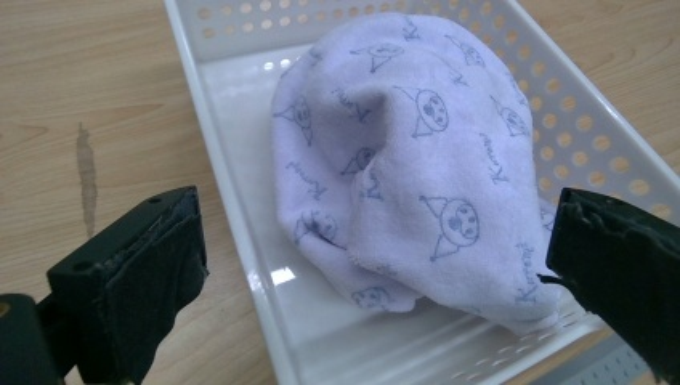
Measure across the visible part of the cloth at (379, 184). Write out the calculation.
True size ~ 12.8 cm
Endpoints: (277, 200), (531, 161)
Size in the image = sqrt((531 - 277)**2 + (200 - 161)**2) = 257 px
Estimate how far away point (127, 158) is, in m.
0.23
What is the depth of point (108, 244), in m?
0.06
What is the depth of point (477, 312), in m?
0.15
